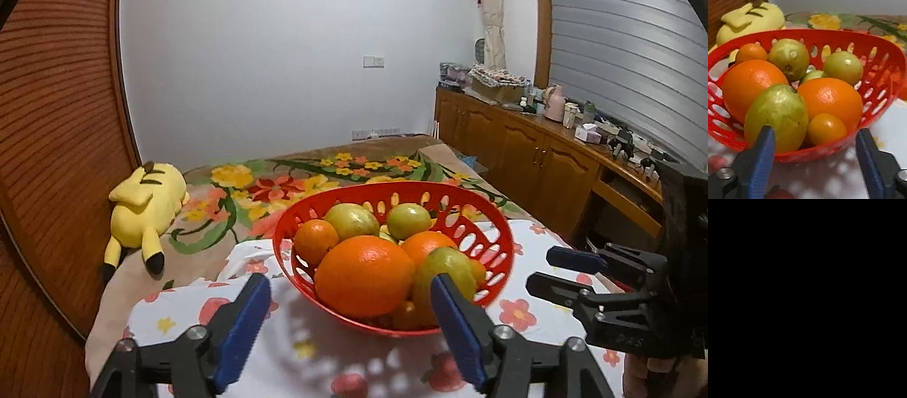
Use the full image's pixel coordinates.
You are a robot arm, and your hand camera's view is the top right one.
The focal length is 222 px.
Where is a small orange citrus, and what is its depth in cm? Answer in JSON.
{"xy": [826, 129], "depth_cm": 18.6}
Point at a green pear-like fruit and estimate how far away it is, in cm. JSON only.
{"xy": [777, 115], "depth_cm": 16.8}
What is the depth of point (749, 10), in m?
1.06
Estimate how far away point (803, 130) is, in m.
0.18
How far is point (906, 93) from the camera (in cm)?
69.0
